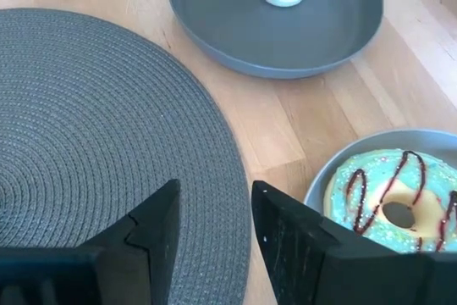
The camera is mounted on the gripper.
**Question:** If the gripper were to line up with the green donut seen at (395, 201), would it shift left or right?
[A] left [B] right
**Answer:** B

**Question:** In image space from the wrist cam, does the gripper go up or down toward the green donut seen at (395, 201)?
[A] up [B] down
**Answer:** B

